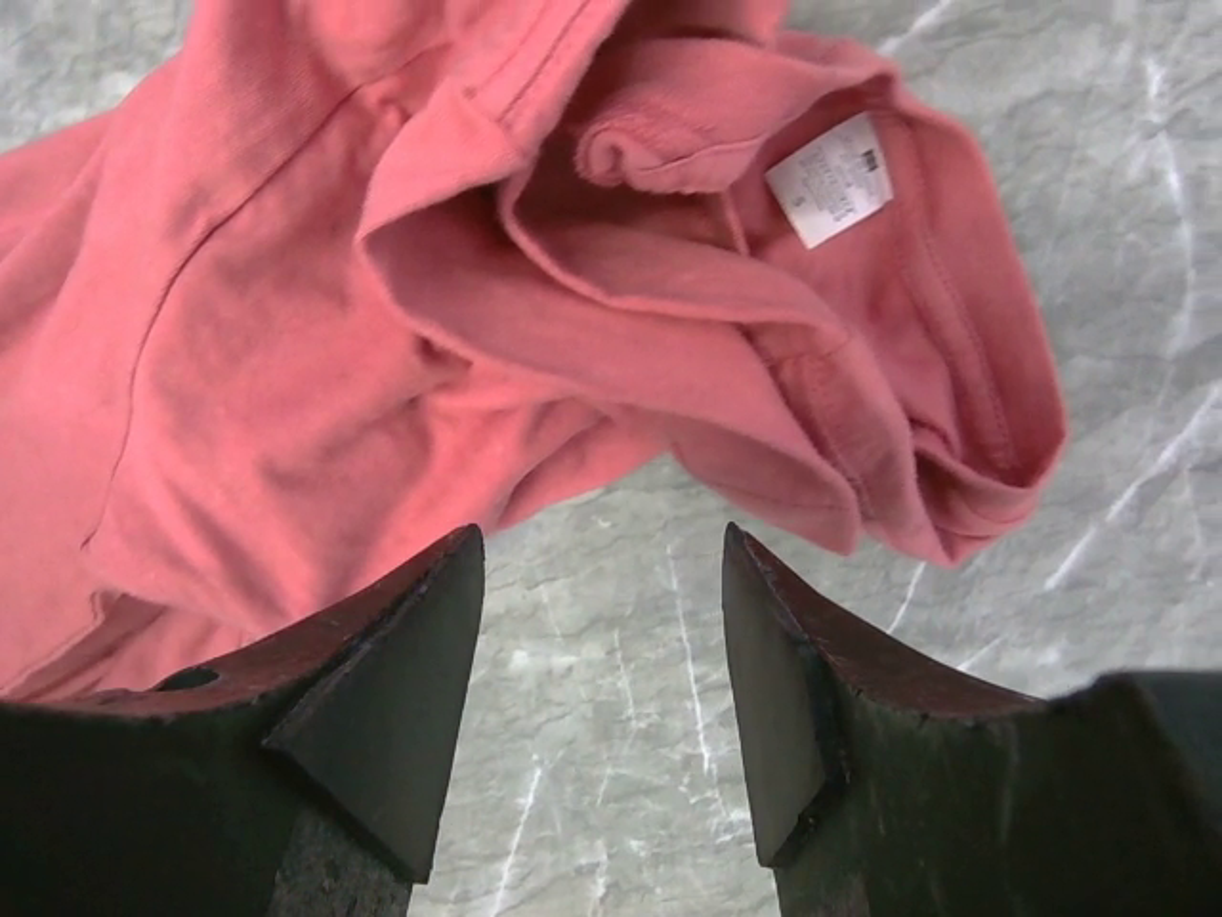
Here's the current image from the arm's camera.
Grasp planning: width of the white label? Measure in cm.
About 3.3 cm across.
